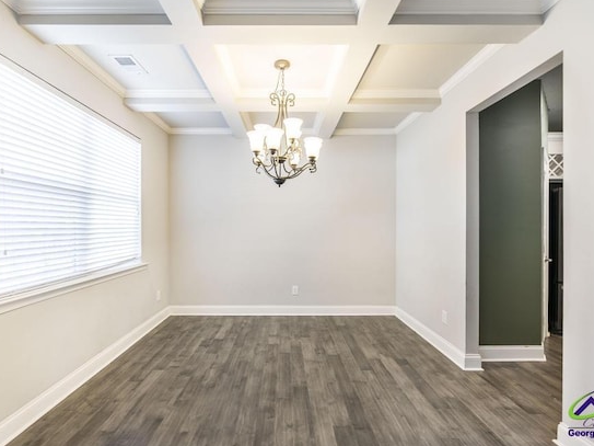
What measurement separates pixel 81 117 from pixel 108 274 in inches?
56.4

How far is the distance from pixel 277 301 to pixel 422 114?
3.17m

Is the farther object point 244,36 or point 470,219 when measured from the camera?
point 470,219

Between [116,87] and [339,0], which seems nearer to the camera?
[339,0]

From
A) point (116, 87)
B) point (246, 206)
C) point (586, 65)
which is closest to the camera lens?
point (586, 65)

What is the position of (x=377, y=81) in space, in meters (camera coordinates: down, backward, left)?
(-1.37, -3.27, -0.78)

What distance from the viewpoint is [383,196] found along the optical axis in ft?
16.5

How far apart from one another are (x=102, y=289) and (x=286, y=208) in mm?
2643

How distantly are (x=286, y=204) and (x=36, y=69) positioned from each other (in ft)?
10.7

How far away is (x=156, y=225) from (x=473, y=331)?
152 inches

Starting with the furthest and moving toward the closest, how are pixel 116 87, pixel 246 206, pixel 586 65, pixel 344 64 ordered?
pixel 246 206
pixel 116 87
pixel 344 64
pixel 586 65

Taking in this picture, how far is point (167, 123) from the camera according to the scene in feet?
15.0

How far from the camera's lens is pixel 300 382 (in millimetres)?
2800

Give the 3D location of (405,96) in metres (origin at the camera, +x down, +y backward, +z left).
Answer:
(-1.33, -3.57, -1.14)

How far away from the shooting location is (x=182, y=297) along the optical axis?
16.0 ft

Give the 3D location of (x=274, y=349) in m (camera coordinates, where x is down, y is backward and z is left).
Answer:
(1.33, -3.57, 0.25)

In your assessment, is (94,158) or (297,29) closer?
(297,29)

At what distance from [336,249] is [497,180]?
229cm

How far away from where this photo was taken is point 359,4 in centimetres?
203

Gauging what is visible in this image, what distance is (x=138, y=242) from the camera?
393 cm

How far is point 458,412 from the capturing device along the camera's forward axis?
243 centimetres

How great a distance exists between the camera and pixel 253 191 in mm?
4934

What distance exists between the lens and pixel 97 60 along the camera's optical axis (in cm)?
280
